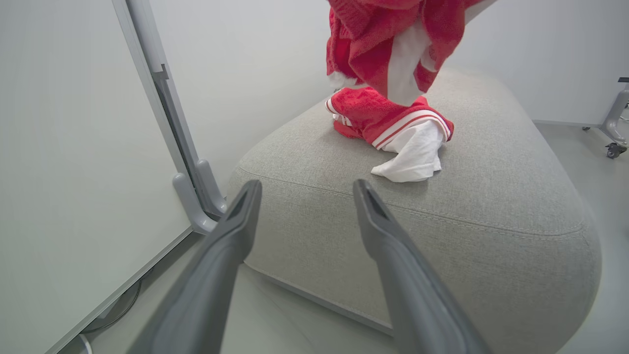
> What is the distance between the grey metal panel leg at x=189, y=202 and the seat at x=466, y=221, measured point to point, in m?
Roughly 0.656 m.
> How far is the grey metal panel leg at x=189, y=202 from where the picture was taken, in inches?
Maybe 26.3 in.
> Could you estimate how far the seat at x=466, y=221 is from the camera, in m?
Close to 0.275 m.
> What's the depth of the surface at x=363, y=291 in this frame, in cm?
36.4 cm from the camera.
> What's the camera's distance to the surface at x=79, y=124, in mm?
Roughly 423 mm.
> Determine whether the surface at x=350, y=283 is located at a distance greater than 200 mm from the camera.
yep
